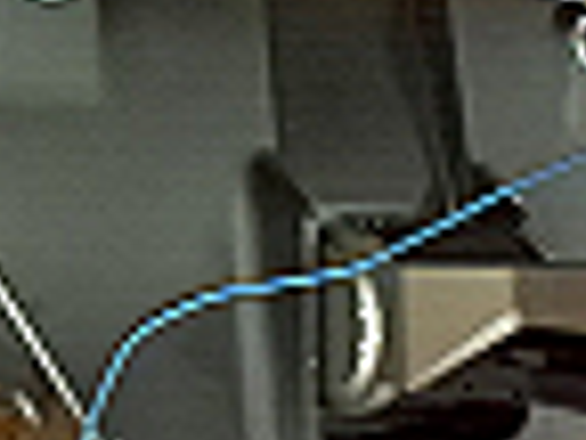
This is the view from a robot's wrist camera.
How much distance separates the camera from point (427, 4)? ~68.2 cm
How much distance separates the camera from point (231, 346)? ~49.8 cm
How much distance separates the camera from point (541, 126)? ~70.5 cm
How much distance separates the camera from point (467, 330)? ~42.8 cm
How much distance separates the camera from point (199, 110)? ~52.3 cm
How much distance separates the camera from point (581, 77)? ~74.3 cm
